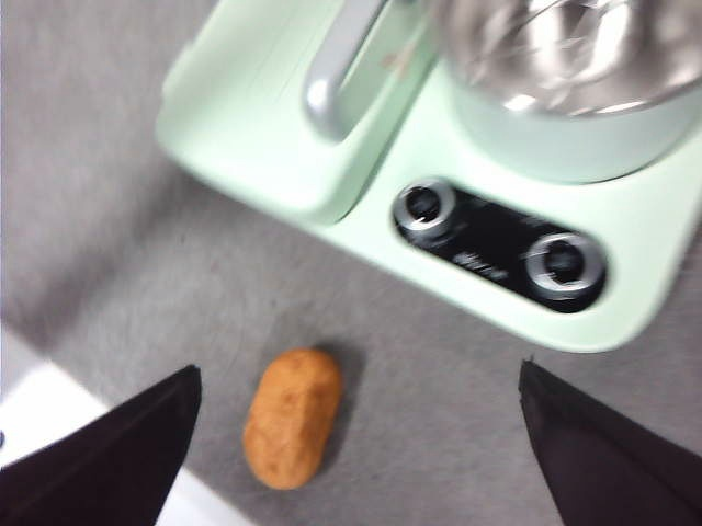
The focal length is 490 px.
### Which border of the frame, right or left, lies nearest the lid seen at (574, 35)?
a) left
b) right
b)

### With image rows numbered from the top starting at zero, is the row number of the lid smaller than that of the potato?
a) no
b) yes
b)

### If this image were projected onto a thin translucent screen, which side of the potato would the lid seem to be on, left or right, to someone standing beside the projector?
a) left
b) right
b)

